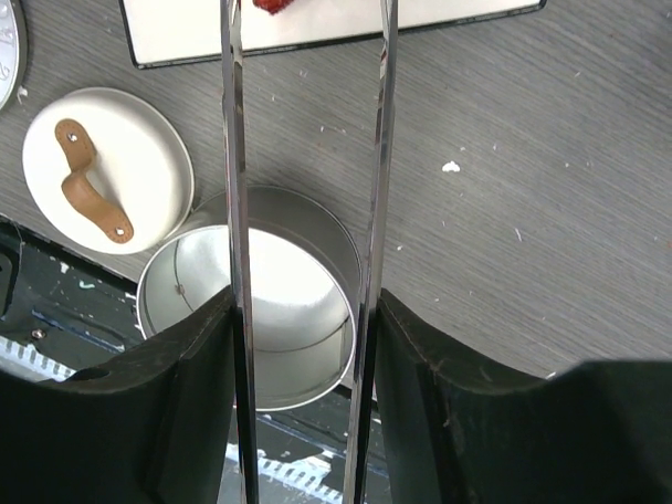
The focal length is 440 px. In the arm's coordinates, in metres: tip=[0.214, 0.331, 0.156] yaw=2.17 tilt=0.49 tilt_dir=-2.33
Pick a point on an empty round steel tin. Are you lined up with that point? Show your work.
Empty round steel tin: pixel (291, 272)
Where the gripper would land: (334, 186)
Offset right in the picture ≈ -0.031 m
Offset up in the picture ≈ -0.065 m
Picture right, in the arm's axes = (cos(yaw), sin(yaw)) = (cos(2.17), sin(2.17)) = (-0.564, 0.826)
Picture up, in the arm's axes = (-sin(yaw), cos(yaw)) = (-0.826, -0.564)
Move = offset right * picture right + offset up * picture up = -0.031 * (-0.564, 0.826) + (-0.065) * (-0.826, -0.564) = (0.071, 0.011) m
Target = tip + move = (0.214, 0.331) + (0.071, 0.011) = (0.285, 0.342) m
Distance to move = sqrt(0.071^2 + 0.011^2) = 0.072 m
Lined up (within 0.02 m)? 0.072 >= 0.02, so no
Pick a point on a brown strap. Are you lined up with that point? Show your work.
Brown strap: pixel (83, 190)
Where the gripper would land: (334, 186)
Offset right in the picture ≈ -0.146 m
Offset up in the picture ≈ 0.006 m
Picture right, in the arm's axes = (cos(yaw), sin(yaw)) = (cos(2.17), sin(2.17)) = (-0.564, 0.826)
Picture up, in the arm's axes = (-sin(yaw), cos(yaw)) = (-0.826, -0.564)
Move = offset right * picture right + offset up * picture up = -0.146 * (-0.564, 0.826) + 0.006 * (-0.826, -0.564) = (0.077, -0.124) m
Target = tip + move = (0.214, 0.331) + (0.077, -0.124) = (0.291, 0.207) m
Distance to move = sqrt(0.077^2 + (-0.124)^2) = 0.146 m
Lined up (within 0.02 m)? 0.146 >= 0.02, so no
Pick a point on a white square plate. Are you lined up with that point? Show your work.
White square plate: pixel (186, 18)
Where the gripper would land: (334, 186)
Offset right in the picture ≈ -0.079 m
Offset up in the picture ≈ 0.097 m
Picture right, in the arm's axes = (cos(yaw), sin(yaw)) = (cos(2.17), sin(2.17)) = (-0.564, 0.826)
Picture up, in the arm's axes = (-sin(yaw), cos(yaw)) = (-0.826, -0.564)
Move = offset right * picture right + offset up * picture up = -0.079 * (-0.564, 0.826) + 0.097 * (-0.826, -0.564) = (-0.036, -0.120) m
Target = tip + move = (0.214, 0.331) + (-0.036, -0.120) = (0.178, 0.211) m
Distance to move = sqrt((-0.036)^2 + (-0.120)^2) = 0.125 m
Lined up (within 0.02 m)? 0.125 >= 0.02, so no
